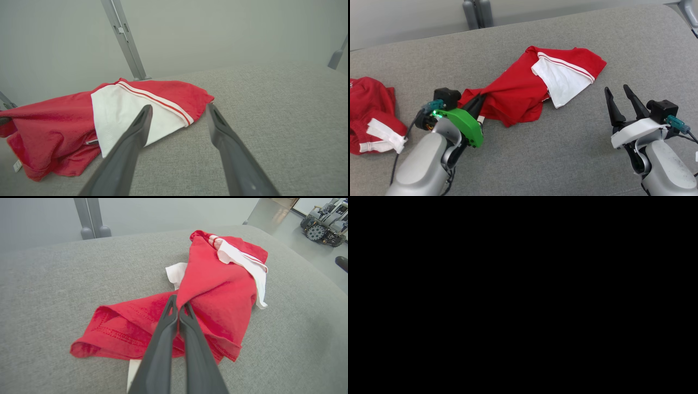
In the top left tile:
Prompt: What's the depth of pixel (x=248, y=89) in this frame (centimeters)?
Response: 27.1 centimeters

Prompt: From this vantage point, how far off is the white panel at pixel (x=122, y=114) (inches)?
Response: 8.2 inches

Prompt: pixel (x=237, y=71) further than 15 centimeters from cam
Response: Yes

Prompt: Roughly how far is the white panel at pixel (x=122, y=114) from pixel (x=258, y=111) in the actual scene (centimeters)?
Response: 22.0 centimeters

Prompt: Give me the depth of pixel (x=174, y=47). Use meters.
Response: 0.632 meters

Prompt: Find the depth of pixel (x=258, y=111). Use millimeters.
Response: 220 millimeters

